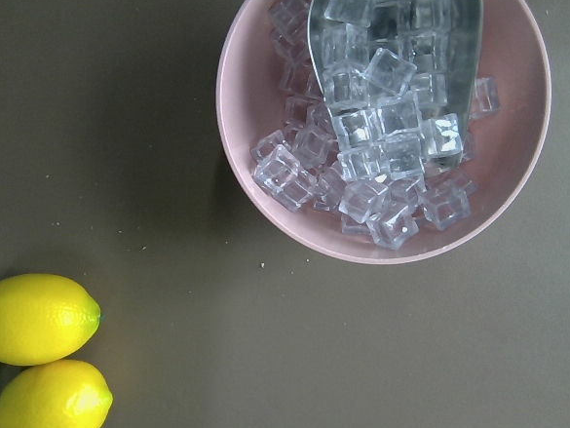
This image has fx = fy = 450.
What's farther from the viewpoint: the spot at pixel (97, 195) or the ice bowl seen at (515, 164)?
a) the spot at pixel (97, 195) b) the ice bowl seen at (515, 164)
-> a) the spot at pixel (97, 195)
What's the range from the camera to the spot at pixel (262, 119)?
a) 51.5 cm b) 32.8 cm
-> b) 32.8 cm
Now find how far the ice bowl seen at (515, 164) is from the spot at pixel (262, 119).
a) 8.1 cm b) 17.2 cm c) 36.2 cm
-> b) 17.2 cm
The spot at pixel (218, 261) — depth?
a) 58.7 cm b) 92.4 cm c) 145.5 cm d) 37.3 cm
-> d) 37.3 cm
In the actual world, the spot at pixel (524, 328) is how far from the spot at pixel (369, 111)?
a) 70.3 cm b) 40.9 cm c) 23.8 cm d) 13.9 cm
-> c) 23.8 cm
What distance separates the spot at pixel (159, 412) from the camera?
a) 23.2 cm b) 38.2 cm
-> b) 38.2 cm
